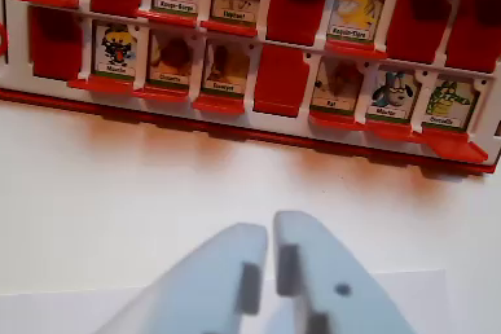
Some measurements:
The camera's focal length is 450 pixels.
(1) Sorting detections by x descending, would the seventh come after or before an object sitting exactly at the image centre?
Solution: before
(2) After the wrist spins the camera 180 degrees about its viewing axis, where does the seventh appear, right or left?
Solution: left
